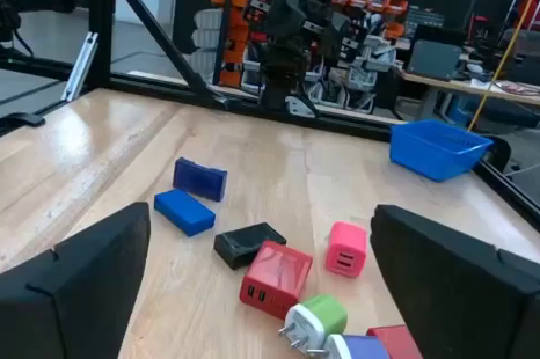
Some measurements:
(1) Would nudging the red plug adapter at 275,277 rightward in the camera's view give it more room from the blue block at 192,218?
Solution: yes
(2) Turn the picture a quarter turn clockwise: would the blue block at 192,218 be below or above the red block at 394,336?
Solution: above
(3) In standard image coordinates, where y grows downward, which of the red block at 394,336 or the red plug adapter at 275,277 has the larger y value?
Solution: the red block
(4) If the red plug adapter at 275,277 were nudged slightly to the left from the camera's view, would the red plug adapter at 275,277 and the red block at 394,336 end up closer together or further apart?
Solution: further apart
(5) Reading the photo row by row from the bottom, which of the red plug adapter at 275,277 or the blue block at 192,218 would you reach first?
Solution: the red plug adapter
